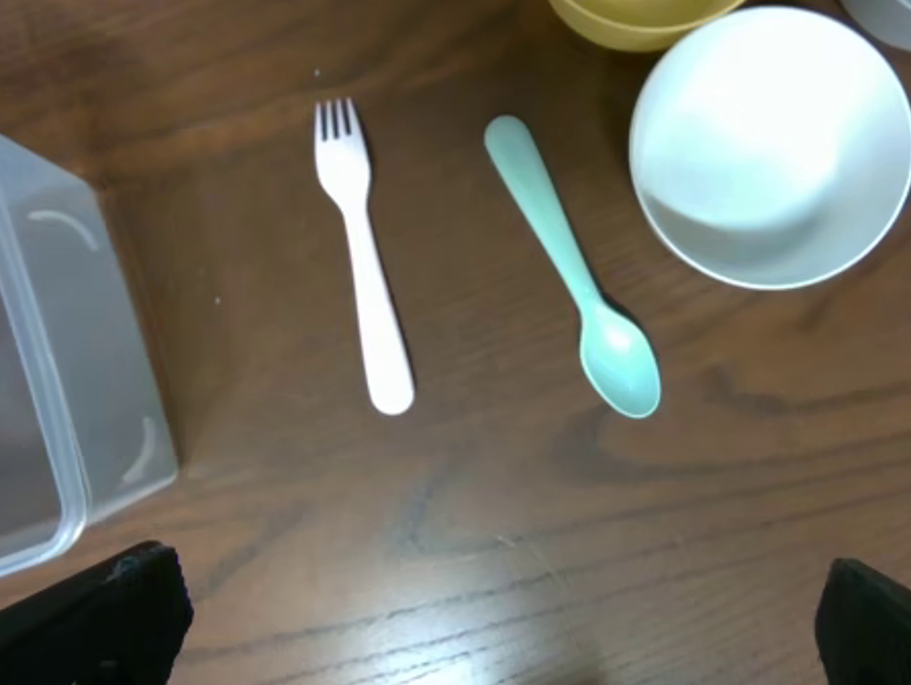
Where does the white fork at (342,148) sit laterally compared with the fingertips? Reply in plain English.
Answer: The left/right displacement of the white fork relative to the tool tip is 7.5 cm to the left.
How far does the camera sit from the white fork? Reply in plain English.
Answer: The camera is separated from the white fork by 32.4 cm.
Is the teal spoon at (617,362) leftward or rightward of the gripper? Reply in plain English.
Answer: With the gripper as reference, the teal spoon sits to the right.
Measure the gap from the fingertips to the white bowl at (773,127). Reply in plain English.
Answer: Straight-line range from the fingertips to the white bowl at (773,127): 30.3 cm.
Along the tool's up/down axis, how far is the white fork from the gripper's pointing line? Reply in plain English.
Answer: Viewed through the wrist-mounted camera, the white fork is displaced vertically from the gripper's boresight by 3.2 cm up.
depth of the container at (11,440)
Reply in plain English.
Answer: From the lens, the container at (11,440) is about 33.5 cm away.
Robot, how far forward along the gripper's pointing direction is the teal spoon from your fingertips? Reply in plain English.
Answer: Measured along the approach axis, the fingertips are short of the teal spoon by 21.7 cm.
